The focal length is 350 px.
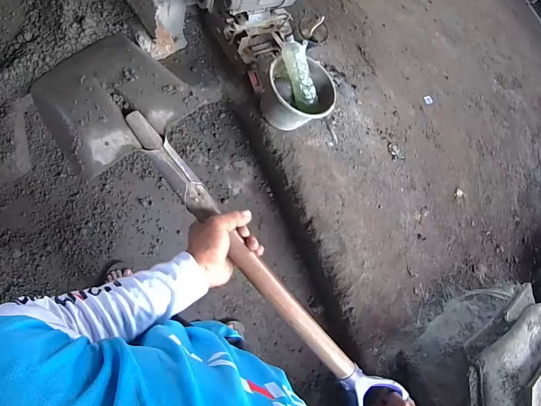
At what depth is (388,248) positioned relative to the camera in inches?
55.21

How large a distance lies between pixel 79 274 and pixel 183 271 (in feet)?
3.277

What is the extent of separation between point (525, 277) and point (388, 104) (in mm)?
1277

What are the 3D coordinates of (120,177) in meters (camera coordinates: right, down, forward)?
(-0.610, -0.094, 1.342)

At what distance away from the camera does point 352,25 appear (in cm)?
171.4

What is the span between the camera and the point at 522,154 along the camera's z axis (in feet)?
6.097

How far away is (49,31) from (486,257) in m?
1.972

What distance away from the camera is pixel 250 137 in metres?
1.500

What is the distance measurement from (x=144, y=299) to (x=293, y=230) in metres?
1.051

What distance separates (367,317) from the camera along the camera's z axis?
1.286 meters

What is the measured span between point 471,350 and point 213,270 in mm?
1103

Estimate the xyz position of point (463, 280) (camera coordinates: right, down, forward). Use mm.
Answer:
(928, 393, 1475)

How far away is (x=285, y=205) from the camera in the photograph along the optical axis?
1431mm

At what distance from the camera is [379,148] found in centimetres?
153.3

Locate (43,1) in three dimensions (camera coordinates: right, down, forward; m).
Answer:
(-0.453, -0.398, 0.513)

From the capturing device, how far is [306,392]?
138.3 cm

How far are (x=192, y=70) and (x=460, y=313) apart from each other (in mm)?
1563

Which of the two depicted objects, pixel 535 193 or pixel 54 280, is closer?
pixel 54 280

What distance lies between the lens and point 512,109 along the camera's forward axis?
193.9 centimetres
